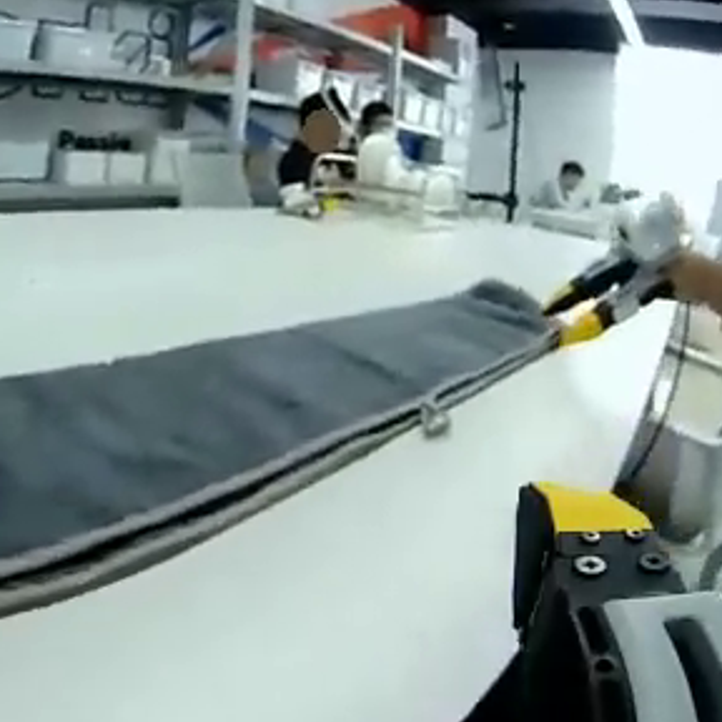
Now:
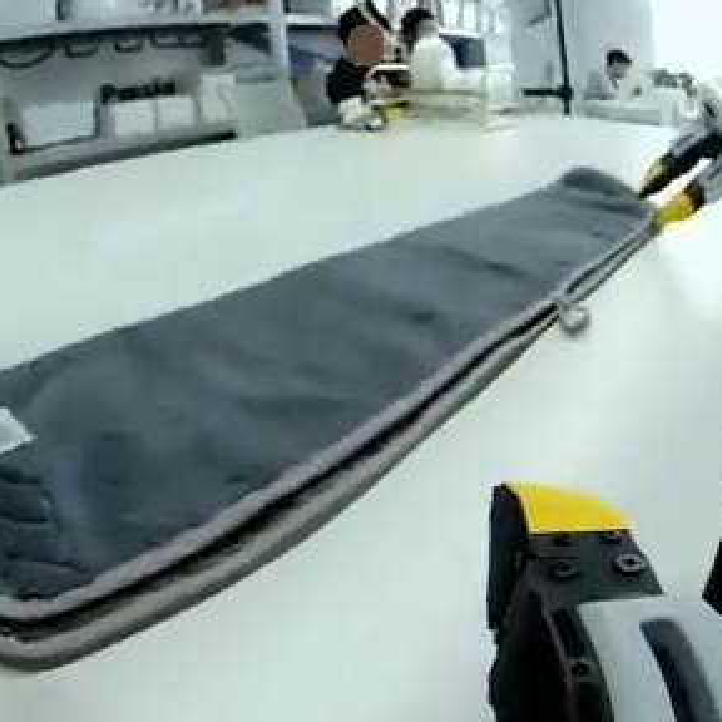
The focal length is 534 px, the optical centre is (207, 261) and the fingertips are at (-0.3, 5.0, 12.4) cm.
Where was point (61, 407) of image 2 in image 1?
out of view
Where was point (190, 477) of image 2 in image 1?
[50, 508]
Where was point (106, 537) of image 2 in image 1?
out of view
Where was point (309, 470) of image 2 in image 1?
[148, 518]
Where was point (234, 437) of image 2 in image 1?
[95, 483]
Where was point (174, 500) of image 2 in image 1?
[32, 523]
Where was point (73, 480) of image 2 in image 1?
out of view
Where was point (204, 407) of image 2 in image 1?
[77, 454]
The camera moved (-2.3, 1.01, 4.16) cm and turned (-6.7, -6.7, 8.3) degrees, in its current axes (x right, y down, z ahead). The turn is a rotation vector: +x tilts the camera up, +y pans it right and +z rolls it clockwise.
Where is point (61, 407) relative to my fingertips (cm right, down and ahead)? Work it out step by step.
In image 1: out of view, so can't triangulate
Depth by eye ≈ 24.4 cm
Right of the camera ≈ -7.1 cm
Down from the camera ≈ 7.1 cm
Offset = (right, down, depth) − fingertips = (-7.1, 7.1, 24.4) − (-0.3, 5.0, 12.4) = (-6.8, 2.1, 12.0) cm
Between the fingers? no
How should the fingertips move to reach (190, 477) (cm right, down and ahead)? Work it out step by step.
In image 1: (50, 508)
Lens distortion: too large to triangulate
Depth by eye ≈ 19.4 cm
Right of the camera ≈ -0.7 cm
Down from the camera ≈ 8.4 cm
Offset = (right, down, depth) − fingertips = (-0.7, 8.4, 19.4) − (-0.3, 5.0, 12.4) = (-0.4, 3.4, 7.0) cm
Between the fingers? no
